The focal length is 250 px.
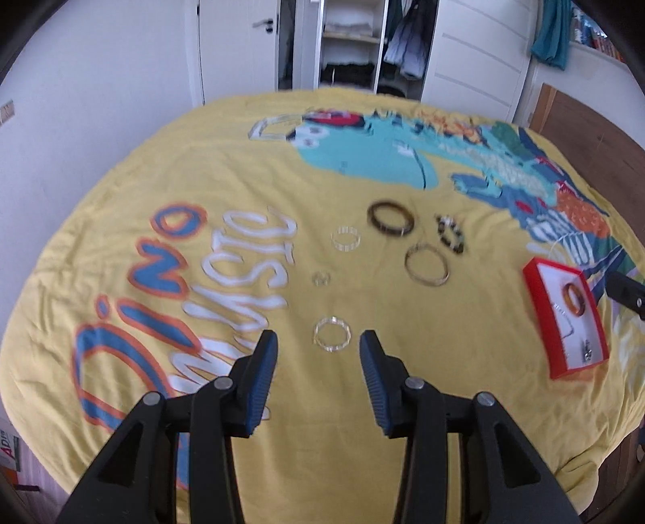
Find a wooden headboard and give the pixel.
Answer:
[597, 121]

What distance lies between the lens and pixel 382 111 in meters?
0.73

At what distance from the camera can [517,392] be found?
0.21 m

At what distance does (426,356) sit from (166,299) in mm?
303

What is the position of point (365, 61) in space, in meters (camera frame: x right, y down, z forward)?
(0.311, -1.417, 1.193)

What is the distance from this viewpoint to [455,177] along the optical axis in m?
0.49

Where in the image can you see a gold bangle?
(426, 265)

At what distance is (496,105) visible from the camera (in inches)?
41.13

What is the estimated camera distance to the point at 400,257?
0.33 metres

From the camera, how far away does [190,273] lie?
0.28m

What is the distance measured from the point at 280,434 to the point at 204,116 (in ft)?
3.21

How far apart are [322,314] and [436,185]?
0.38m

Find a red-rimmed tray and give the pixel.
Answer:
[536, 298]

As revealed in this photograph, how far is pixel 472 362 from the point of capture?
0.773ft

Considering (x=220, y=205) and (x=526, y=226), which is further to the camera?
(x=526, y=226)

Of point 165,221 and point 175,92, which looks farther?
point 175,92

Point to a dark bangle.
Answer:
[390,219]

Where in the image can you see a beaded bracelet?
[450, 233]

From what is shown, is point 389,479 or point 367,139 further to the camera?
point 367,139

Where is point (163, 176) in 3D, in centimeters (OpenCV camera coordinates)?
(-33.5, -20.5, 42.7)

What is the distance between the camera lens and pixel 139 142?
1197 mm

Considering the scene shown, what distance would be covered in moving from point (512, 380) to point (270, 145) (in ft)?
2.07
